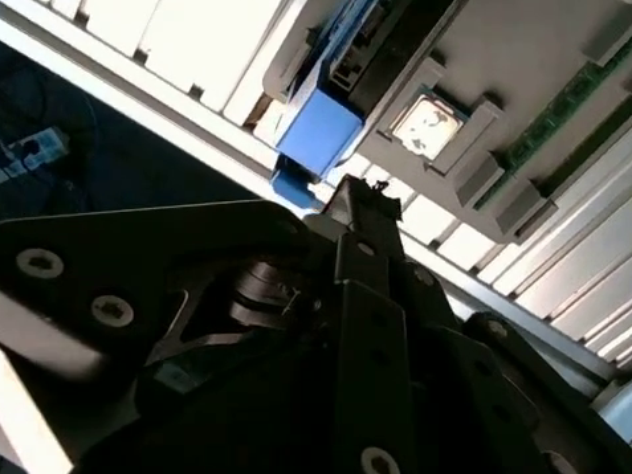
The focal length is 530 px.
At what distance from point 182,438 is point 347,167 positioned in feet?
1.011

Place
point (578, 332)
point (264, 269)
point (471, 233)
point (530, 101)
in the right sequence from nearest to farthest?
1. point (264, 269)
2. point (530, 101)
3. point (471, 233)
4. point (578, 332)

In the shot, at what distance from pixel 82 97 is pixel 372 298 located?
125.1cm

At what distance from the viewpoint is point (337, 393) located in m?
0.073

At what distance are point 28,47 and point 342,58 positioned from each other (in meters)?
0.251

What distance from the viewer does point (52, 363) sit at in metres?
0.070

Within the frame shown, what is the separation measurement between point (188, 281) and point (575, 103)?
0.928 feet

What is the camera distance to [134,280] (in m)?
0.081

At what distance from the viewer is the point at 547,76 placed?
31.7cm

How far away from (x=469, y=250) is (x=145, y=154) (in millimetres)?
1018

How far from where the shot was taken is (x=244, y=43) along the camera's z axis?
323 millimetres

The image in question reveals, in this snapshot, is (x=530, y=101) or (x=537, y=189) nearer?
(x=530, y=101)

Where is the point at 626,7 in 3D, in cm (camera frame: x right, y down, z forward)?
(17.2, -12.7, 29.3)

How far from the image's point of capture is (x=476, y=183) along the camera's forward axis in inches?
13.36

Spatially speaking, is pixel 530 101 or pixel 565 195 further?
pixel 565 195

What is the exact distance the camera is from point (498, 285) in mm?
405

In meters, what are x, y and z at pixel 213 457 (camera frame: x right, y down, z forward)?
(-0.013, 0.028, 0.064)

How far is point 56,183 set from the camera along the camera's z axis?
1.271m

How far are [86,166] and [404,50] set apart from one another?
123.9 centimetres

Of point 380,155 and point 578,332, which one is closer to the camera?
point 380,155

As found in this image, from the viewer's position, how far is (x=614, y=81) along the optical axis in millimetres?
315

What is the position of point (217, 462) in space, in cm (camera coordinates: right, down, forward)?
(-1.2, 2.8, 6.4)

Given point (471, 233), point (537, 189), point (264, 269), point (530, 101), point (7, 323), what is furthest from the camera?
point (471, 233)
